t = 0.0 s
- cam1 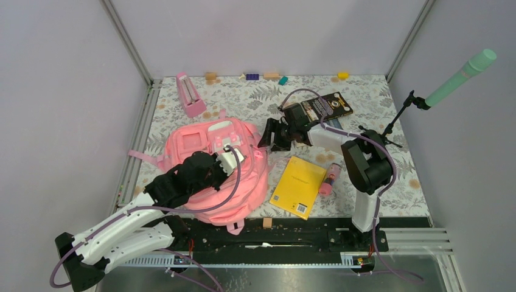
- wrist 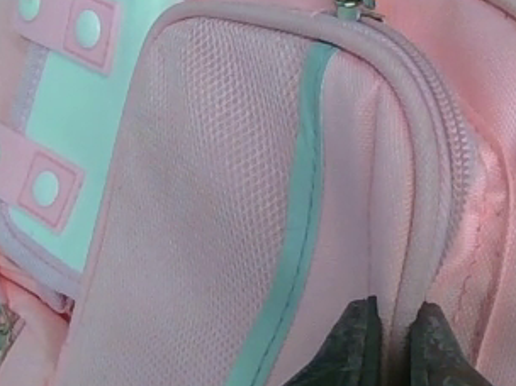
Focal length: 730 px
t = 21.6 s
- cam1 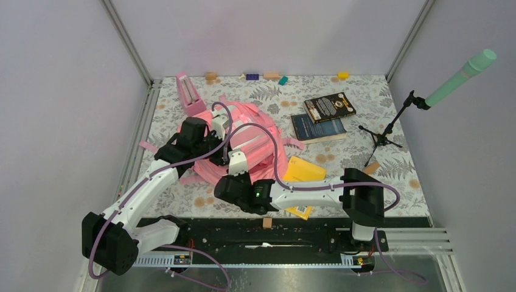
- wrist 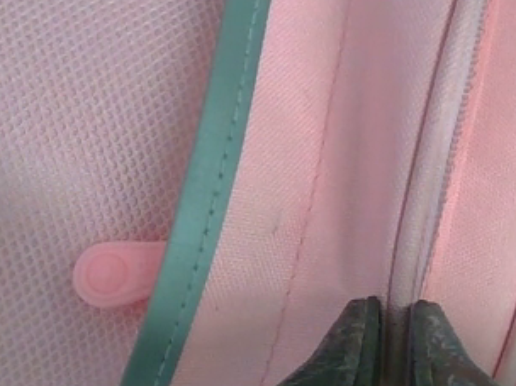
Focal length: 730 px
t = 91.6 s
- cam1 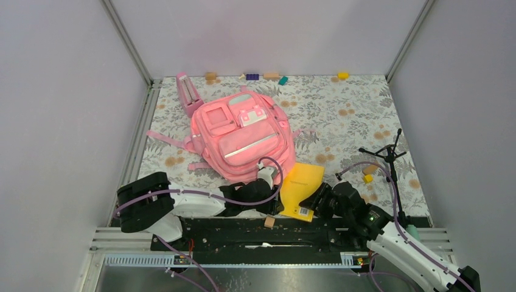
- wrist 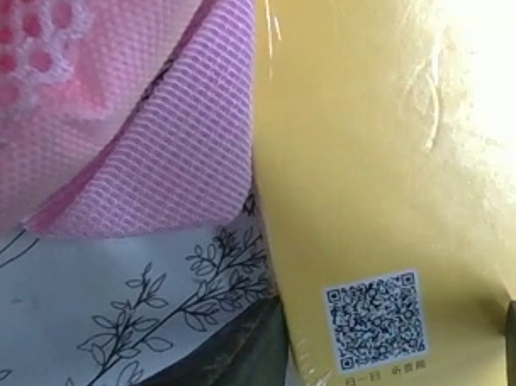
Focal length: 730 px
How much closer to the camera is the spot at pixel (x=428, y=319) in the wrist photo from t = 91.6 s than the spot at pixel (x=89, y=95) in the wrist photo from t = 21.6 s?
1.3 inches
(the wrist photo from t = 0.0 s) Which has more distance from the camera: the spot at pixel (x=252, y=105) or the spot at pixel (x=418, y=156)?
the spot at pixel (x=252, y=105)
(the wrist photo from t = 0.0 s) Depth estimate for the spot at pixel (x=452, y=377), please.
3.8 inches
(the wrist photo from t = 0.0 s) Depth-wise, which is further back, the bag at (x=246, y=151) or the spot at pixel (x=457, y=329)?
the bag at (x=246, y=151)
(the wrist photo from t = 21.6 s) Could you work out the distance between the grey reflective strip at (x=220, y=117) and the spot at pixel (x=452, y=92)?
2.1 inches
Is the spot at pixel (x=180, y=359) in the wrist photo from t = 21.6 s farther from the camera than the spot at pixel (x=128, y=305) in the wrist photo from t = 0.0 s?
no
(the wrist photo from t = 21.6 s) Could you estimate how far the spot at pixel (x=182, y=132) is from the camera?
6.9 inches
